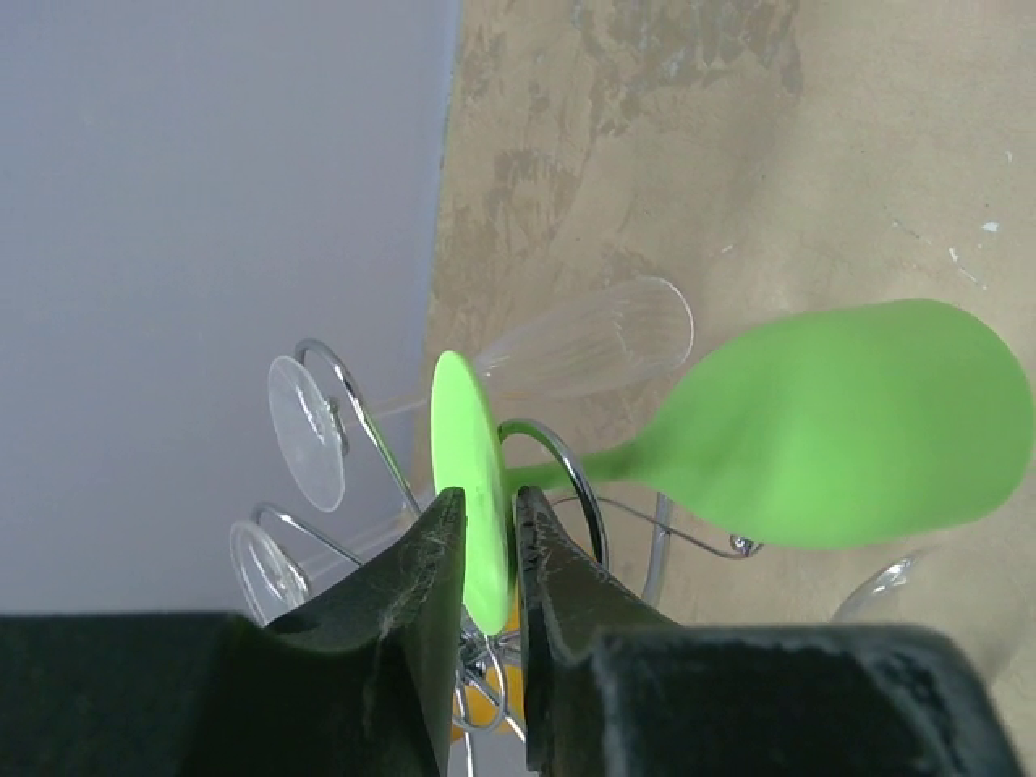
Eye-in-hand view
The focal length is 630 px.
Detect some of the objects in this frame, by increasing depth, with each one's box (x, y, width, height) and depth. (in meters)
1. clear champagne flute: [230, 502, 180, 123], 0.276 m
2. clear champagne flute: [269, 277, 425, 235], 0.324 m
3. clear champagne flute: [832, 544, 196, 141], 0.401 m

